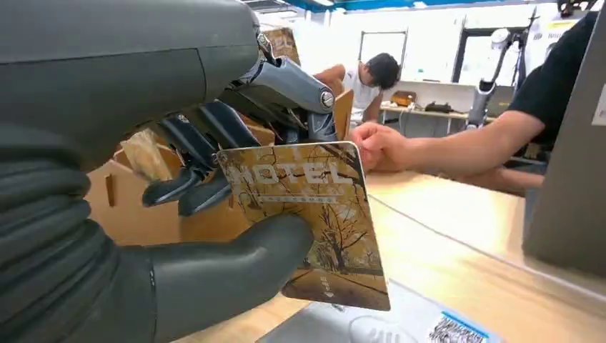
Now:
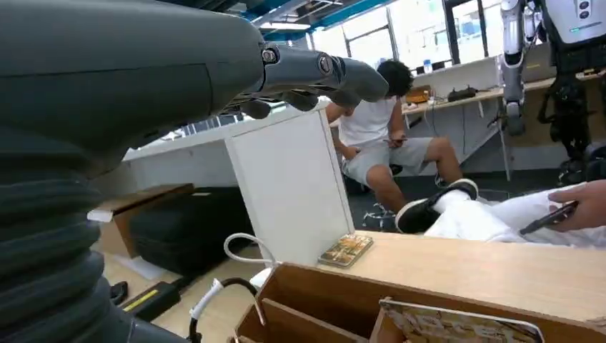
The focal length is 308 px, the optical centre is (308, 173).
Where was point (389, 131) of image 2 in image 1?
[364, 117]
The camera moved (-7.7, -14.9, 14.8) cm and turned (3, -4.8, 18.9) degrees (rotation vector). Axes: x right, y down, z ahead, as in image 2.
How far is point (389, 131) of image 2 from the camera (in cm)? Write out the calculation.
Match in image 1: (364, 117)
Lens distortion: small
Without the rotation = (364, 117) rotated by (-3, 4.8, -18.9) degrees = (371, 113)
Parallax in x = 371 - 389 = -18 px
Pixels from centre = 371 - 308 = 63 px
Depth = (focal length * move right - pixels from centre * move ahead) / parallax = (308 * (-7.7) - 63 * 14.8) / (-18) = (-2371.6 - 932.4) / (-18) = -3304 / (-18) = 183.6 cm
